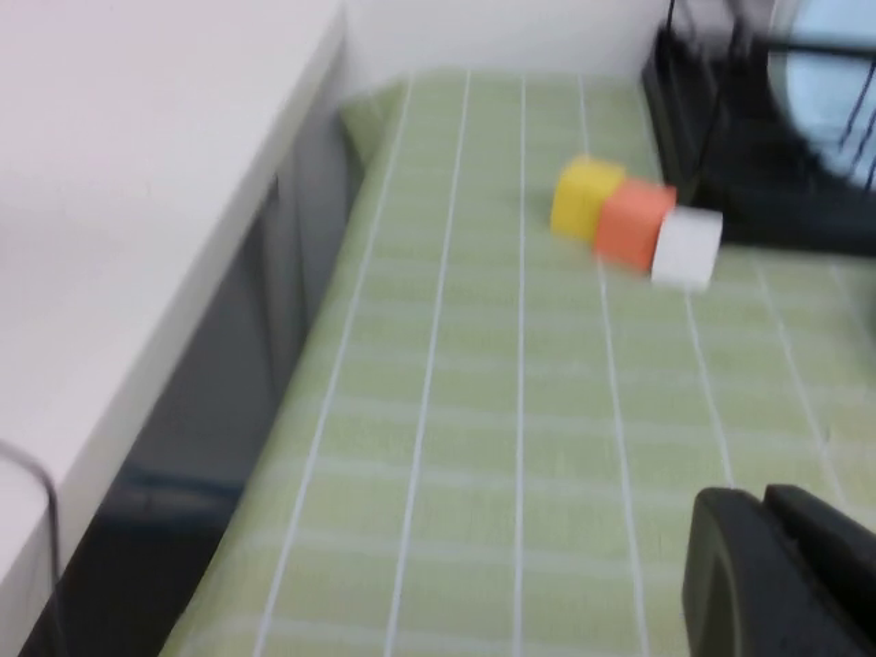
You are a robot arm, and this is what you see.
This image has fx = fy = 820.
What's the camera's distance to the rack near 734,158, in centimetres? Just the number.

55.9

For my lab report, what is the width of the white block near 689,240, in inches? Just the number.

1.3

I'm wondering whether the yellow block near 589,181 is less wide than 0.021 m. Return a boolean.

False

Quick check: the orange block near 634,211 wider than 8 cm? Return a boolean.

False

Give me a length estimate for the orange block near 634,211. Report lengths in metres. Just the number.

0.052

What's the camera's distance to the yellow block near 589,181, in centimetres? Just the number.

52.0

